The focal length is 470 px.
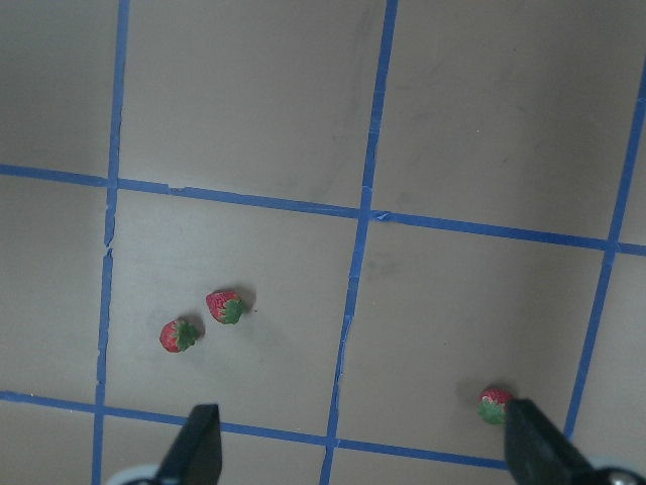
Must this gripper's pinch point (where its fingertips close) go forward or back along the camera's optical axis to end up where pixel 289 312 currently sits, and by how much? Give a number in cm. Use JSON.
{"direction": "forward", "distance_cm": 30.5}

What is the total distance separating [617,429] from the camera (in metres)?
0.472

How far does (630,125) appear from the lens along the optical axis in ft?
1.397

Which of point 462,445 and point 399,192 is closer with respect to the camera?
point 399,192

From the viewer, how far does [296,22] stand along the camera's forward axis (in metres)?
0.423

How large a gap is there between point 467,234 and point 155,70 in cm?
33.0

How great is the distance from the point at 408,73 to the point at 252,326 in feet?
0.930

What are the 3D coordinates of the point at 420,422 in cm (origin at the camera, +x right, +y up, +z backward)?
(9.8, -18.2, -47.8)

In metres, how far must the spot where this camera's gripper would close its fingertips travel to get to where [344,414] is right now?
0.340

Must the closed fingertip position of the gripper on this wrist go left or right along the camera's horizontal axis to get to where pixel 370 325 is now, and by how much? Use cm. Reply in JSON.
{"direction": "right", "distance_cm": 3.4}

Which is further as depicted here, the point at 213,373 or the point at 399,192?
the point at 213,373

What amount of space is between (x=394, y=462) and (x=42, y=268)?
1.336 ft

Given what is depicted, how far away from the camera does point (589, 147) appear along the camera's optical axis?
1.411 ft

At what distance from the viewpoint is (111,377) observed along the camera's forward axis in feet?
1.583

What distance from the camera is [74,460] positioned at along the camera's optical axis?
1.637 ft

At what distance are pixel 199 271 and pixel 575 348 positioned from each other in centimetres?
37.8

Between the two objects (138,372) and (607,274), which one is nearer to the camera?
(607,274)

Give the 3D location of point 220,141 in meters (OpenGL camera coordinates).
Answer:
(-0.098, 0.096, -0.442)

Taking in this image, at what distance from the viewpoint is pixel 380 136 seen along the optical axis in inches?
17.16

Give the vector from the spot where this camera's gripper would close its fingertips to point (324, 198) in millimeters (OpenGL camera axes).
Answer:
(-12, 101, -286)

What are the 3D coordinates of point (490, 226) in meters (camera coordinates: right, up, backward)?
(0.157, 0.016, -0.445)

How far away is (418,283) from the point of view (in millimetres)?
456

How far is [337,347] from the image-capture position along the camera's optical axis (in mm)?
469

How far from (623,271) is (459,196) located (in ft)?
0.569

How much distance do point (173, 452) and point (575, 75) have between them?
1.482 ft
